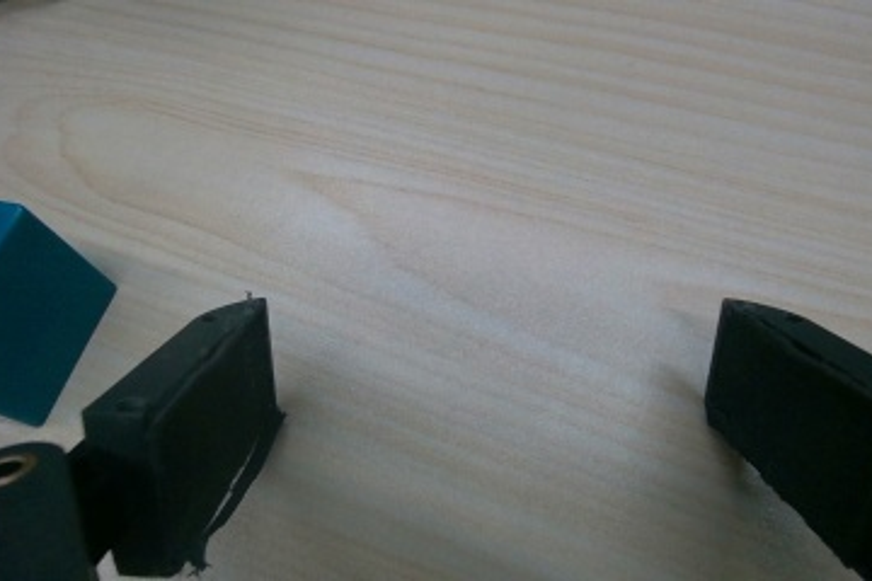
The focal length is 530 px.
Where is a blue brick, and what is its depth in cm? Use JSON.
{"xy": [3, 311], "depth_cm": 8.8}
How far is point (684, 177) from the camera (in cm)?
12.7
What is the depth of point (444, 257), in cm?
11.7
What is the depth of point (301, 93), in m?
0.14
